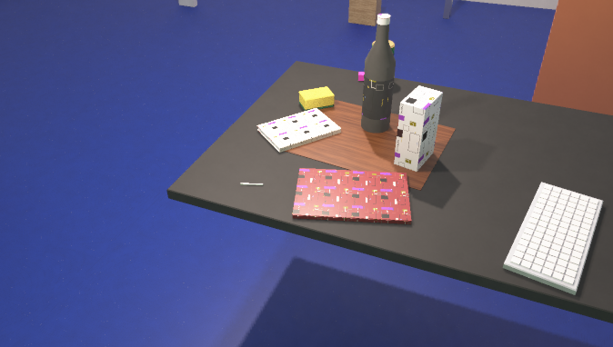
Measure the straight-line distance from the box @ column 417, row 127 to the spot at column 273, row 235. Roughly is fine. 4 ft
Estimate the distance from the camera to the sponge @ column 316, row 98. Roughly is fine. 5 ft
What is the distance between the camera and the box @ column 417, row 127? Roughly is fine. 4 ft
